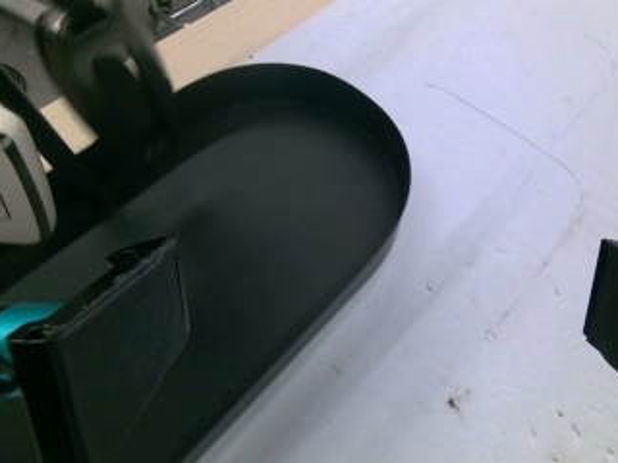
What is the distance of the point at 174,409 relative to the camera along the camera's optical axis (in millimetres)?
197

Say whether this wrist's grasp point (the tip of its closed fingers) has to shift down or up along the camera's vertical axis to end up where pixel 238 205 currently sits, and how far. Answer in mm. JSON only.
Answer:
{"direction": "up", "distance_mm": 22}

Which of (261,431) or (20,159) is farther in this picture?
(261,431)

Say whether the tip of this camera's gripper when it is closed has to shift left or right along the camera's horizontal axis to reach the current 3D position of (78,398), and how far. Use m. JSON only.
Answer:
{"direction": "left", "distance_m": 0.050}

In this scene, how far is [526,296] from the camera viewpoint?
0.217 metres

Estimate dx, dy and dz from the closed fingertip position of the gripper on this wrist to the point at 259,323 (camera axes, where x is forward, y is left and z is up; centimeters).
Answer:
(10.2, 4.4, -3.9)

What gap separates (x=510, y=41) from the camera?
311 millimetres

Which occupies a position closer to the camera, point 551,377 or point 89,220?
point 551,377

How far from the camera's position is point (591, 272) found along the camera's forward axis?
0.222 metres

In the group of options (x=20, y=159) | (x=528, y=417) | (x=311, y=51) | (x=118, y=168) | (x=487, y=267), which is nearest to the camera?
(x=20, y=159)

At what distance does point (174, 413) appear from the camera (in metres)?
0.196

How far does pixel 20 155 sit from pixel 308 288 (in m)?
0.134

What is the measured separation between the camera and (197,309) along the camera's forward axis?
0.219 metres

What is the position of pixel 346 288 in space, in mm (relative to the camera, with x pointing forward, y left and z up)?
(198, -18, -27)

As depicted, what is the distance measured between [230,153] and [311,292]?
10.4 centimetres

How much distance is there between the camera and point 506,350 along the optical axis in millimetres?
205

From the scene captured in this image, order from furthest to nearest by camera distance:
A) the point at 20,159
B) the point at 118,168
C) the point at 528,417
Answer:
1. the point at 118,168
2. the point at 528,417
3. the point at 20,159

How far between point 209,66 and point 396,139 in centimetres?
16.8

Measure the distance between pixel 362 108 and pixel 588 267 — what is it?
0.161m

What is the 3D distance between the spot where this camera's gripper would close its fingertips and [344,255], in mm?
118

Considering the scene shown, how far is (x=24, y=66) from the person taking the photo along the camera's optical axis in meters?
1.264

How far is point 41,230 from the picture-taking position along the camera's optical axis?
0.174 meters

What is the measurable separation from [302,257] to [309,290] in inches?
0.76

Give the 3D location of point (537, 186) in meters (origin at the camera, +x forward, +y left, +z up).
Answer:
(0.250, -0.143, 0.028)

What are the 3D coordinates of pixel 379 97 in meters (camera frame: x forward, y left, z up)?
(0.286, -0.049, 0.093)

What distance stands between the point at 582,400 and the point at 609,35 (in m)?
0.288

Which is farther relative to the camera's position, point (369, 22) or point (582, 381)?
point (369, 22)
